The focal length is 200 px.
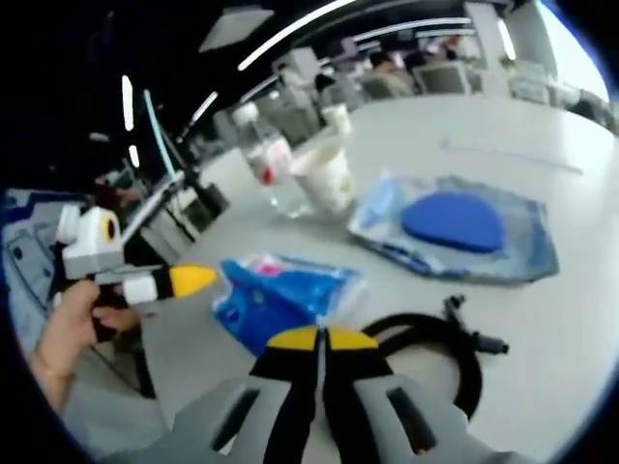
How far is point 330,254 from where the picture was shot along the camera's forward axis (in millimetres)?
220

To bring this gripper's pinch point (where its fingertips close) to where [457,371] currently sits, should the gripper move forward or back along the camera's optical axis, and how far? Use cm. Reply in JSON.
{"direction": "back", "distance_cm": 3.9}

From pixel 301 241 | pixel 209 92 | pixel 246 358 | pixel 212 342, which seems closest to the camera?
pixel 246 358

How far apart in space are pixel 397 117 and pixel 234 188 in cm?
157.2

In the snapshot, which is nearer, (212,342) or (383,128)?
(212,342)

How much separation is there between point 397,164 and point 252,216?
27.2 centimetres

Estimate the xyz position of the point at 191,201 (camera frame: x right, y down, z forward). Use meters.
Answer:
(-1.075, -0.287, 1.484)

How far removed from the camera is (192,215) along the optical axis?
150.8 cm

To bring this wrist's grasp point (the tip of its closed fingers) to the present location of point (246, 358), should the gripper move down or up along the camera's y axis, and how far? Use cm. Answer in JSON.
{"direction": "down", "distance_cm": 6.3}

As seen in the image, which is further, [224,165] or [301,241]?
[224,165]

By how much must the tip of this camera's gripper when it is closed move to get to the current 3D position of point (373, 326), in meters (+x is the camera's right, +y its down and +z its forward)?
(0.027, 0.007, 0.001)

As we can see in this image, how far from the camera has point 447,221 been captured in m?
0.168

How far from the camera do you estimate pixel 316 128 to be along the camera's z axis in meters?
3.006

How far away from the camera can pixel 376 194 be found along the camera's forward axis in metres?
0.225

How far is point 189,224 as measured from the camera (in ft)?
4.682

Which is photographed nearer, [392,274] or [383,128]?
[392,274]

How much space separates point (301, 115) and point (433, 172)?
3.401m

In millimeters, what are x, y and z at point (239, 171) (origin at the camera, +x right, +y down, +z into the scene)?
(-730, -592, 1742)

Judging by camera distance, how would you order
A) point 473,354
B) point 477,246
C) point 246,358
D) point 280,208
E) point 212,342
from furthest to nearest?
1. point 280,208
2. point 212,342
3. point 246,358
4. point 477,246
5. point 473,354

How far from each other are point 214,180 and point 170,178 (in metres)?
1.358

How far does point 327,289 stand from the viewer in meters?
0.155

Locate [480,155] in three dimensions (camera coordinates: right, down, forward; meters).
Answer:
(0.258, -0.128, 0.233)

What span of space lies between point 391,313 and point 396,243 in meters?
0.066

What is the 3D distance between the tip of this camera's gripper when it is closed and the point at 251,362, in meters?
0.101

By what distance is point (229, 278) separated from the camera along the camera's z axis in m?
0.188

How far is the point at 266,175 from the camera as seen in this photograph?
10.08 inches

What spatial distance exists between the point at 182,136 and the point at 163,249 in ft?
12.188
